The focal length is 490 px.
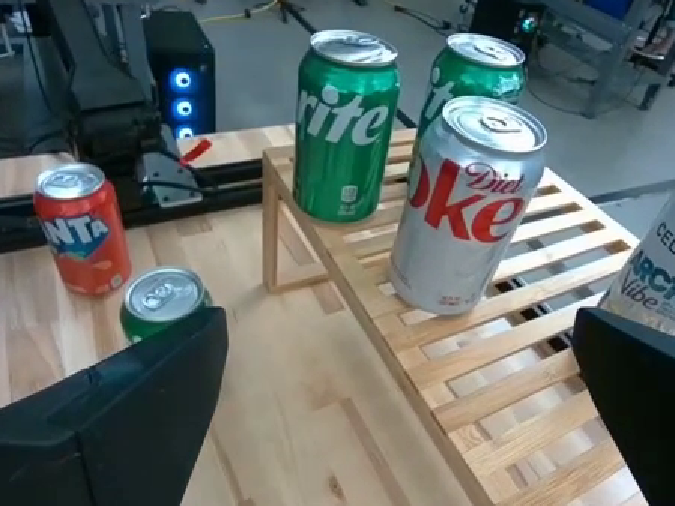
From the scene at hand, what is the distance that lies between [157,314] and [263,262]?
182mm

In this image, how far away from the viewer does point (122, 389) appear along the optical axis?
70mm

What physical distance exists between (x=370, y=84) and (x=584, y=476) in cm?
23.6

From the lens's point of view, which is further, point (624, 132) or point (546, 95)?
point (546, 95)

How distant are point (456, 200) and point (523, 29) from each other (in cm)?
345.0

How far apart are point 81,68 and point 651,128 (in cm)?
339.8

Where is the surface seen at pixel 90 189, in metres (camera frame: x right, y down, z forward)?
(-0.214, -0.055, 0.438)

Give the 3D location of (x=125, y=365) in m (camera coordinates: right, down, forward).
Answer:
(-0.033, 0.018, 0.078)

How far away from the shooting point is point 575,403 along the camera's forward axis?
0.266m

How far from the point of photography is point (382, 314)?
30.4 centimetres

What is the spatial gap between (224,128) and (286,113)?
359 mm

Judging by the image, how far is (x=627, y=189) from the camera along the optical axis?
236.3cm

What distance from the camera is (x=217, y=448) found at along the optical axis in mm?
401

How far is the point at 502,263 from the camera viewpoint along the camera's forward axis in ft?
1.154

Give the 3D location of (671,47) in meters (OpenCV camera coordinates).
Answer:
(2.198, -1.355, 3.041)

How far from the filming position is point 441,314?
0.296 meters

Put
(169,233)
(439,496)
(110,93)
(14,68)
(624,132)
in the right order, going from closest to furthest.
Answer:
(439,496) < (110,93) < (169,233) < (14,68) < (624,132)

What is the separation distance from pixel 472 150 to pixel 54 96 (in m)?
2.570

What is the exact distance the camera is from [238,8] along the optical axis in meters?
3.677

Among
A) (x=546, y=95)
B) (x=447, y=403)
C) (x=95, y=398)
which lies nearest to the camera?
(x=95, y=398)

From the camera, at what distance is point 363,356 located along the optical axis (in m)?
0.483

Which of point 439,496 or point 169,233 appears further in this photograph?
point 169,233

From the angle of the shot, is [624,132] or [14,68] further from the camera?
[624,132]
